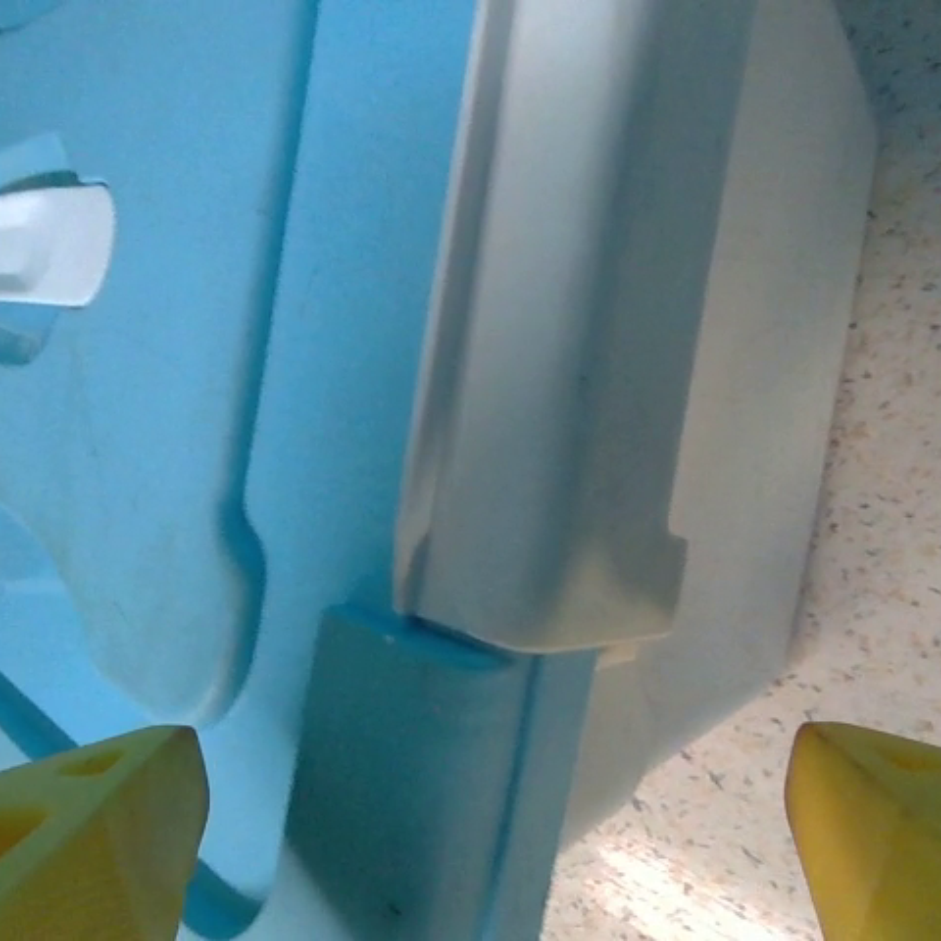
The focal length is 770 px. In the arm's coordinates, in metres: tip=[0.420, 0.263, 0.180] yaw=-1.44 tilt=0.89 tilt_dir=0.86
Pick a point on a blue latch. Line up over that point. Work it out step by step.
Blue latch: pixel (412, 765)
Spot straight below the gripper: (494, 763)
Offset right in the image ≈ 0.002 m
Offset up in the image ≈ 0.003 m
Image right, in the arm's axes = (cos(yaw), sin(yaw)) = (cos(-1.44), sin(-1.44)) = (0.130, -0.991)
Image up, in the arm's axes = (-sin(yaw), cos(yaw)) = (0.991, 0.130)
Move = offset right · image right + offset up · image up = 0.002 · (0.130, -0.991) + 0.003 · (0.991, 0.130) = (0.003, -0.002) m
Target = tip + move = (0.420, 0.263) + (0.003, -0.002) = (0.423, 0.261) m
Distance to move = √(0.003² + (-0.002)²) = 0.004 m
Lined up before the move (within 0.02 m)? 0.004 < 0.02, so yes
